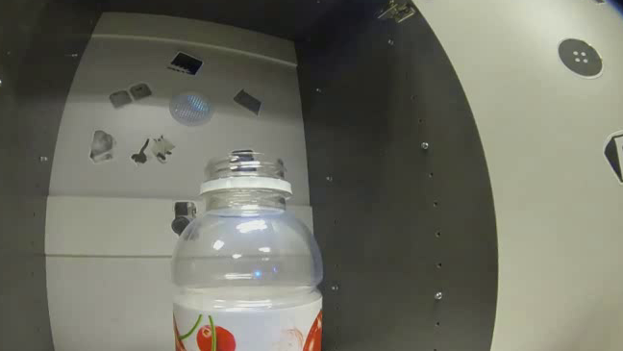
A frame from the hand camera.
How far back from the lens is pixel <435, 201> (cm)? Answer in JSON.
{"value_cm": 28}
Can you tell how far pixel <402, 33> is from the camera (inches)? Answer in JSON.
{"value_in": 13}
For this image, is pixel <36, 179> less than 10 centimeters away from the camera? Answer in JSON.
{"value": false}
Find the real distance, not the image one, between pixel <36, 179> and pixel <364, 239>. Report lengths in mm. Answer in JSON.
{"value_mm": 369}
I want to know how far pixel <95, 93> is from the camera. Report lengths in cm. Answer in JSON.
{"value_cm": 33}
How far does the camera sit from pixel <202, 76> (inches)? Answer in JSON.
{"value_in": 17}
